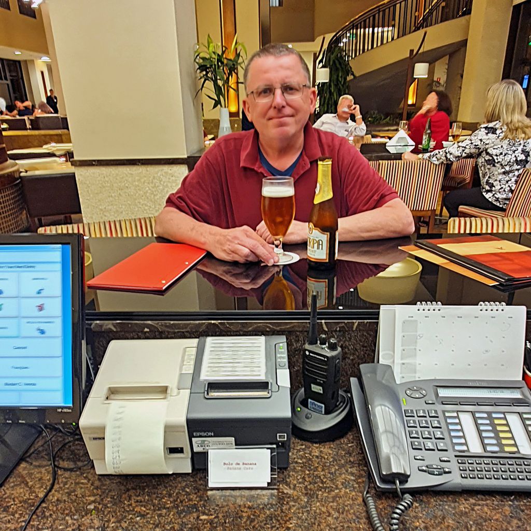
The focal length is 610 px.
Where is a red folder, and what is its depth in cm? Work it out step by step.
Location: (149, 268)
Opposite edges: (87, 287), (205, 251)
Size in pixels = sqrt((205 - 87)^2 + (287 - 251)^2) = 123 px
True size: about 26.1 cm
Depth = focal length * true size / size in pixels = 610 * 26.1 / 123 = 129.4 cm
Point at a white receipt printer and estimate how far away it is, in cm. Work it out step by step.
Location: (140, 408)
Opposite edges: (125, 473), (157, 339)
Size in pixels = sqrt((157 - 125)^2 + (473 - 339)^2) = 138 px
True size: about 20.8 cm
Depth = focal length * true size / size in pixels = 610 * 20.8 / 138 = 91.9 cm
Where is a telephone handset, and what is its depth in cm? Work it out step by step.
Location: (386, 420)
Opposite edges: (375, 363), (399, 481)
Size in pixels = sqrt((399 - 375)^2 + (481 - 363)^2) = 120 px
True size: about 18.2 cm
Depth = focal length * true size / size in pixels = 610 * 18.2 / 120 = 92.5 cm
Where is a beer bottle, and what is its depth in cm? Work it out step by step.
Location: (323, 220)
Opposite edges: (322, 268), (325, 156)
Size in pixels = sqrt((325 - 322)^2 + (268 - 156)^2) = 112 px
True size: about 22.9 cm
Depth = focal length * true size / size in pixels = 610 * 22.9 / 112 = 124.7 cm
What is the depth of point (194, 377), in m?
0.956
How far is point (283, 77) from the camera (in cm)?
168.6
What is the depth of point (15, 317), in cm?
94.0
